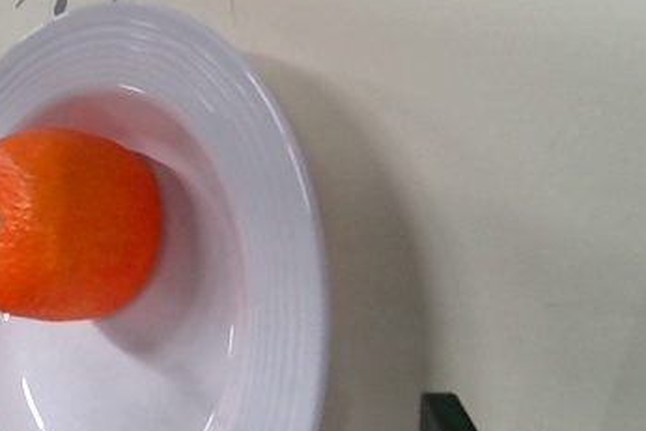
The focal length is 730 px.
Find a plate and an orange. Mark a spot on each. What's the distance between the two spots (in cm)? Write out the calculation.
Plate: at (157, 422), depth ≈ 25.7 cm
Orange: at (58, 221), depth ≈ 22.9 cm
Offset across the image ≈ 7.9 cm
Depth offset = 25.7 - 22.9 = 2.8 cm
Distance = √(offset across the image² + depth offset²) = √(7.9² + 2.8²) = 8.4 cm
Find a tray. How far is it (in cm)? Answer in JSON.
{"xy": [553, 90], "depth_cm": 19.4}
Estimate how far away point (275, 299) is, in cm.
19.0
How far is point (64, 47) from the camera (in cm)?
26.5
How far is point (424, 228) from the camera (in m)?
0.21
